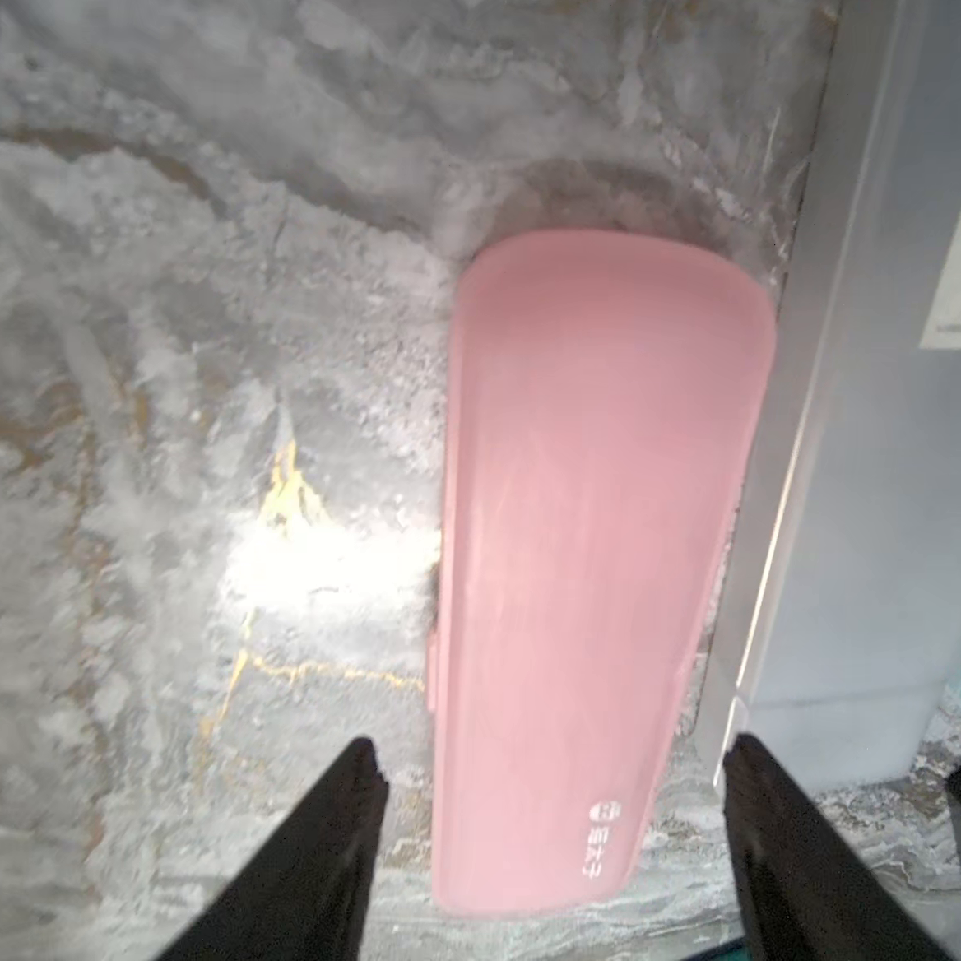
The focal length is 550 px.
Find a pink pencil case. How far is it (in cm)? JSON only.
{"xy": [595, 529], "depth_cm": 13.3}
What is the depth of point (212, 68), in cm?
10.3
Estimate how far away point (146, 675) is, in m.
0.15
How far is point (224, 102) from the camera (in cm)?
10.5
